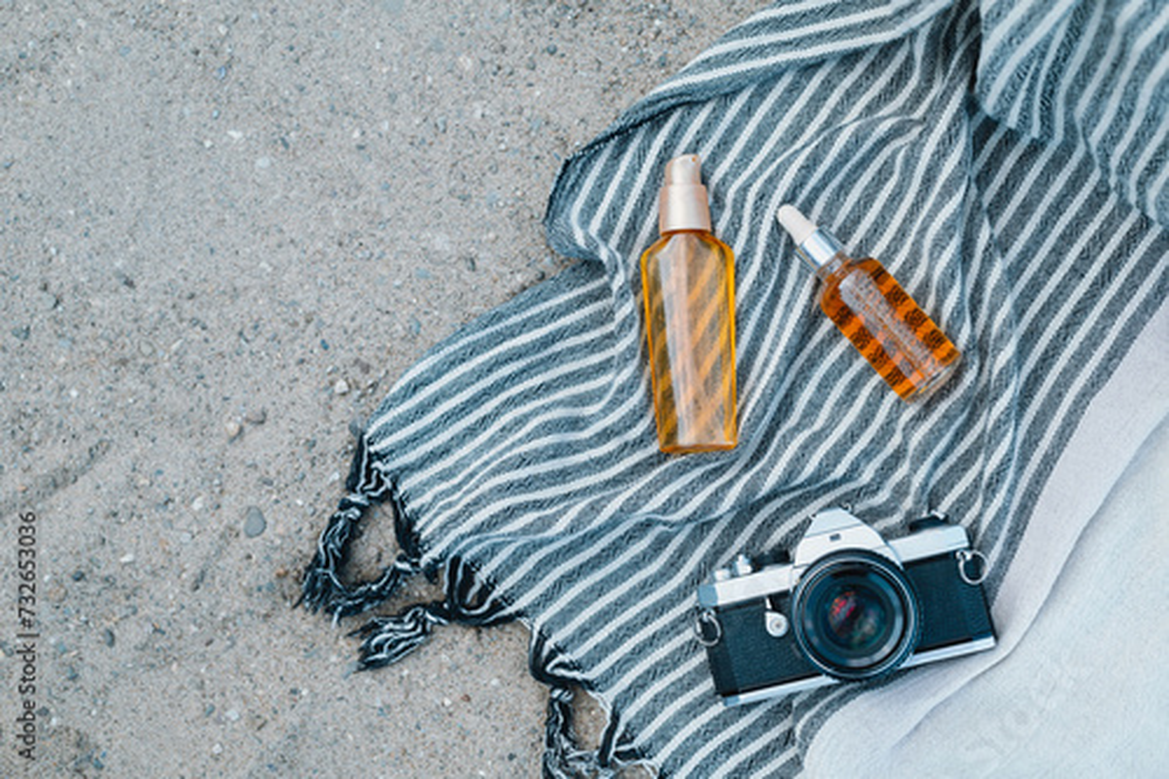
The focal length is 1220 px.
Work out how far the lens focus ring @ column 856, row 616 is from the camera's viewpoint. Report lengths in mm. roughly 565 millimeters
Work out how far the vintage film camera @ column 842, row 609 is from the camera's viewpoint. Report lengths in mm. roughly 565 millimeters
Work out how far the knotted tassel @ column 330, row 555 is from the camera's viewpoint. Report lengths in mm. roughly 649 millimeters
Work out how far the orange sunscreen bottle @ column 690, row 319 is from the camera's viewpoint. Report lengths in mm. roughly 610 millimeters
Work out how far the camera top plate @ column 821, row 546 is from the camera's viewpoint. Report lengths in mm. roughly 557 millimeters
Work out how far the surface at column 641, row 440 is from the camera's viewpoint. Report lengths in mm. roughly 632 millimeters
